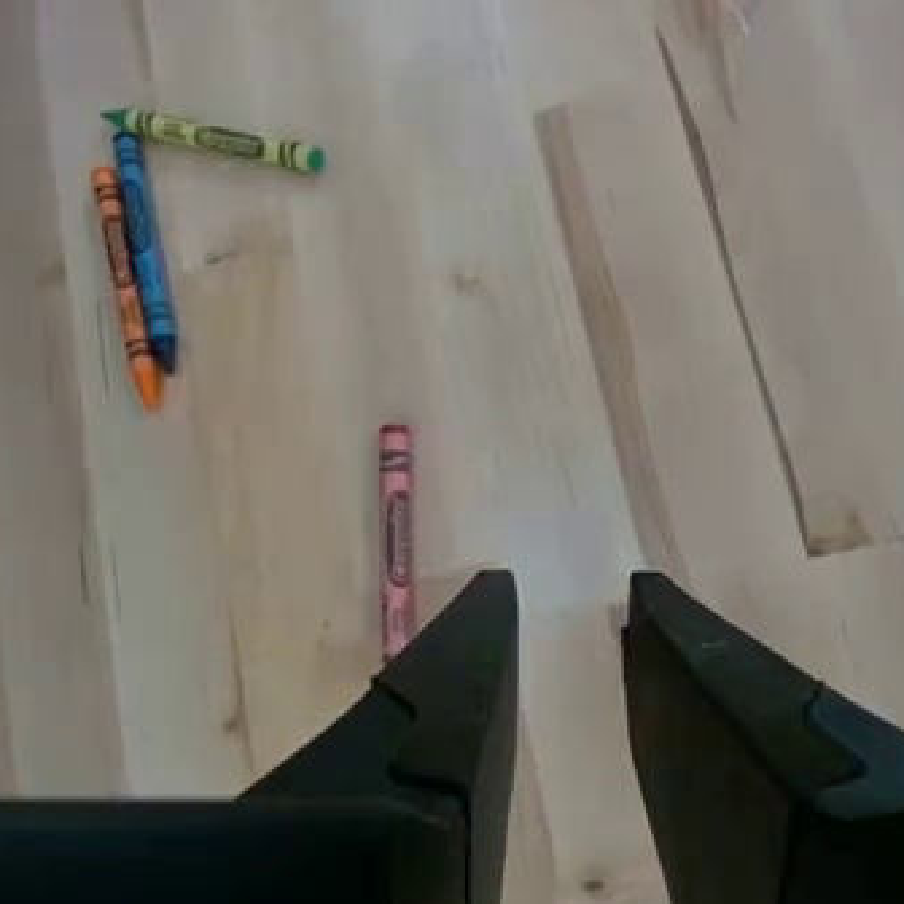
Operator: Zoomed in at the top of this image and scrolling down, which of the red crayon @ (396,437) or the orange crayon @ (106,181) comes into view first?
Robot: The orange crayon
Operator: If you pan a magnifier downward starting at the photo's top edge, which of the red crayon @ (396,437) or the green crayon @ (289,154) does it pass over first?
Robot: The green crayon
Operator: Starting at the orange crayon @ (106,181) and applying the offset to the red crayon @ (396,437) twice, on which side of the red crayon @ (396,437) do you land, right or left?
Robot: Right
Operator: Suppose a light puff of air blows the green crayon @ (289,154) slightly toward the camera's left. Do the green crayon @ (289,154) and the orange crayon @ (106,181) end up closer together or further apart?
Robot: Closer together
